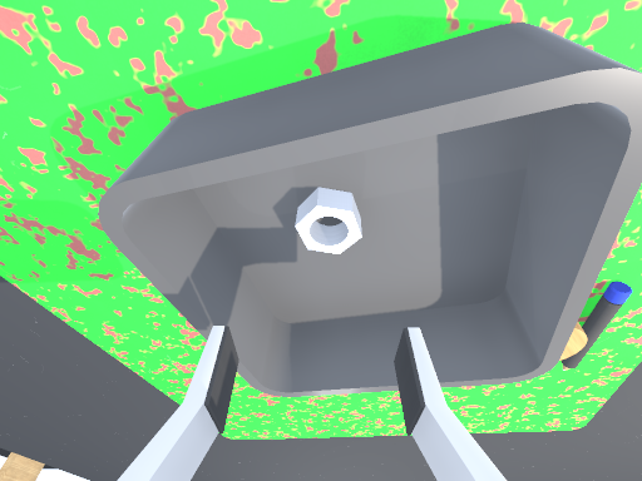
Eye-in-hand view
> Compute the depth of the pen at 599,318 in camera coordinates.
18.9cm
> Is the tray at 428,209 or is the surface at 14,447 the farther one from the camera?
the surface at 14,447
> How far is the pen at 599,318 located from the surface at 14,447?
75.1cm
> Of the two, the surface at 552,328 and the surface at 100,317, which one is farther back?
the surface at 100,317
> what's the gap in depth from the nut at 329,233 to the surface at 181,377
13.8cm
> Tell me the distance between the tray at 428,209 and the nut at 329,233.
4.6cm
